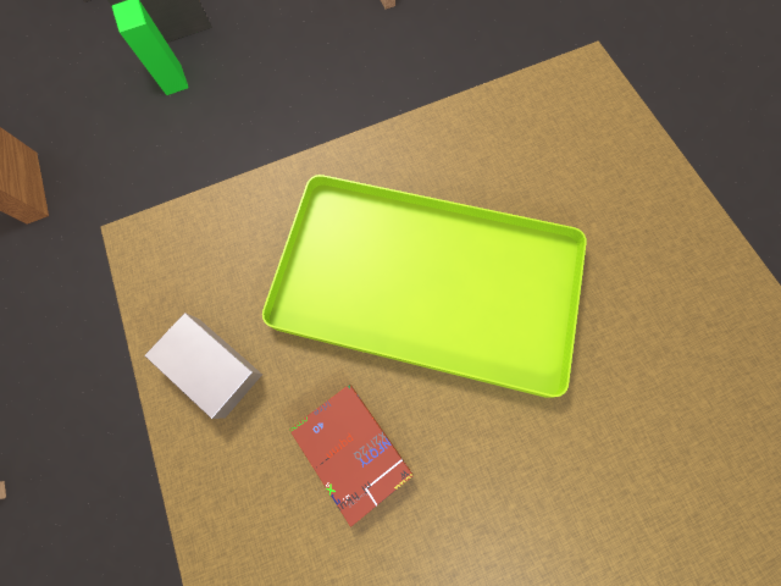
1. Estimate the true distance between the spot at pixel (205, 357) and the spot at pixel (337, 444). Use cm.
about 18.2 cm
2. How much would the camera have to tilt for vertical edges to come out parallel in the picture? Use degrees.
about 74 deg
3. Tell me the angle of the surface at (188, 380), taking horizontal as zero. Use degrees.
about 0 deg
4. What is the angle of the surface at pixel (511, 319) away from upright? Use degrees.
about 90 deg
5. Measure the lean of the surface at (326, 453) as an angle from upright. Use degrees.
about 90 deg
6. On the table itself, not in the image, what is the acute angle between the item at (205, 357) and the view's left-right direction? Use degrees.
about 38 deg
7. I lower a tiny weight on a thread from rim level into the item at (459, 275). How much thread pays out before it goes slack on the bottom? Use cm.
about 2.2 cm
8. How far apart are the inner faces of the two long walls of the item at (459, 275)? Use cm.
about 21.0 cm
